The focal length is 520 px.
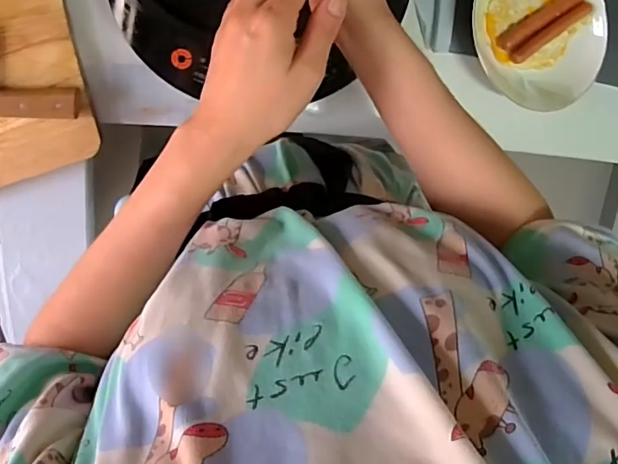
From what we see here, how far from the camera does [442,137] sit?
0.371m

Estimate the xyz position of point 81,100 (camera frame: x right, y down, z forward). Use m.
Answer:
(-0.233, -0.132, 0.484)

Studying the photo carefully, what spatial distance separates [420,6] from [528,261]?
13.16 inches

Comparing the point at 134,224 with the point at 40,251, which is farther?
the point at 40,251

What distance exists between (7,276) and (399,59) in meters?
0.517

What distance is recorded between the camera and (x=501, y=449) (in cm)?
18.8

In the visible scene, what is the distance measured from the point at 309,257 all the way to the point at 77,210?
36.8 centimetres

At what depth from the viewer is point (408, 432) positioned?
203 mm

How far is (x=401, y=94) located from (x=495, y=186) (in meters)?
0.098

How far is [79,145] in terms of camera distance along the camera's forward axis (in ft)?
1.664

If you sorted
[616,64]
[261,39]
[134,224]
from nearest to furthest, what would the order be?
[261,39] < [134,224] < [616,64]

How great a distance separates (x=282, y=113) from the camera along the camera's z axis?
0.331 meters

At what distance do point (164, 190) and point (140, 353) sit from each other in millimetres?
123

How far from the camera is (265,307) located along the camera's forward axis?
268 millimetres

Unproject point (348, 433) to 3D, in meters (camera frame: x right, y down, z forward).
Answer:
(0.017, 0.085, 0.208)

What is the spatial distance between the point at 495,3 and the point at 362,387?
0.489m

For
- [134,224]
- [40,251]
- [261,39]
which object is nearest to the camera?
[261,39]

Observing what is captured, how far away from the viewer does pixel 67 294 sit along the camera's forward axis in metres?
0.341

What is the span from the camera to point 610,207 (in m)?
1.699

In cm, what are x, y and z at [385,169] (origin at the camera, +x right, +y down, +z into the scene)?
(7.1, -5.8, 48.0)

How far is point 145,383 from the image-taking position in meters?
0.240
